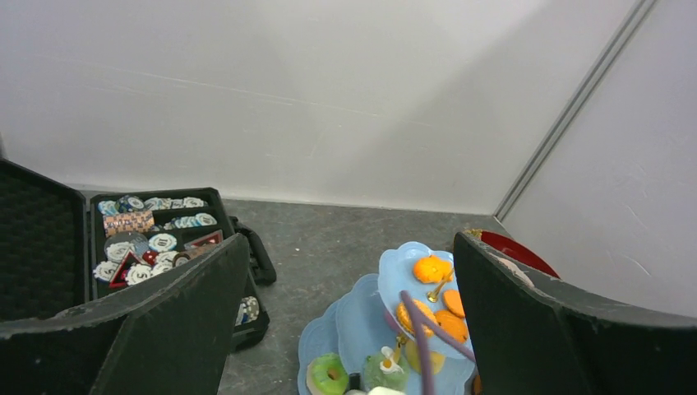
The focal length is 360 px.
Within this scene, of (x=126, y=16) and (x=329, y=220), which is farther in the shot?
(x=329, y=220)

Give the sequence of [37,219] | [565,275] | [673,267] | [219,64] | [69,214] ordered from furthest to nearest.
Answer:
[565,275] > [673,267] > [219,64] > [69,214] > [37,219]

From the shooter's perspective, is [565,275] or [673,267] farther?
[565,275]

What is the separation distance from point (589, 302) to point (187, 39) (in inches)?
26.93

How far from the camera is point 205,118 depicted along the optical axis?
68.9 cm

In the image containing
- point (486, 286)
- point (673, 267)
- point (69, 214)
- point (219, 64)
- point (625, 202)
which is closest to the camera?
point (486, 286)

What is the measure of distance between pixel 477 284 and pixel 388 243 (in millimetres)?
701

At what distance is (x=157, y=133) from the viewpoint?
680 mm

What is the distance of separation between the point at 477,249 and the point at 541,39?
842mm

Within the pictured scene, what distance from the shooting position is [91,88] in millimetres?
604

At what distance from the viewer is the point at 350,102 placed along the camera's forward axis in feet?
2.464

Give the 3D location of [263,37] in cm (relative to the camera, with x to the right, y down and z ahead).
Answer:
(-16.1, -28.6, 62.9)

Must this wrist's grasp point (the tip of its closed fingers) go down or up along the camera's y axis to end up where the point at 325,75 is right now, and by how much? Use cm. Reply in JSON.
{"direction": "up", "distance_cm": 26.2}

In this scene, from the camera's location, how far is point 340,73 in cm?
70.7

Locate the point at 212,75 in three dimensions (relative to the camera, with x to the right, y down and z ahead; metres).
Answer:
(-0.258, -0.224, 0.644)

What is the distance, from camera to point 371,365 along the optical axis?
43.1 cm

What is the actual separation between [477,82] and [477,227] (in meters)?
0.401

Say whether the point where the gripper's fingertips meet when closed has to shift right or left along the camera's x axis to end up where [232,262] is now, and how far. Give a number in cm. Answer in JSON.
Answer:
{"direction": "left", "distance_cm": 4.2}

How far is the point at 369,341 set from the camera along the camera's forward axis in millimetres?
477

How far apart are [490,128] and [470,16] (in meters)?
0.288

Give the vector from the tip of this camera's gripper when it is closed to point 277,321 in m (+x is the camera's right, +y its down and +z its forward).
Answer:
(-0.122, 0.180, 0.425)

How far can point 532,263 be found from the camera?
913mm

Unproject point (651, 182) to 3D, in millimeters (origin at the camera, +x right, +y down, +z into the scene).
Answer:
(628, -35, 744)

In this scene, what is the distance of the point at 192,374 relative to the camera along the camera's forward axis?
0.097 m

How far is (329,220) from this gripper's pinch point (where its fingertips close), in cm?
67.6

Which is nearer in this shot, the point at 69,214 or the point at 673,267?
the point at 69,214

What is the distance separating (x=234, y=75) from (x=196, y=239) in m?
0.306
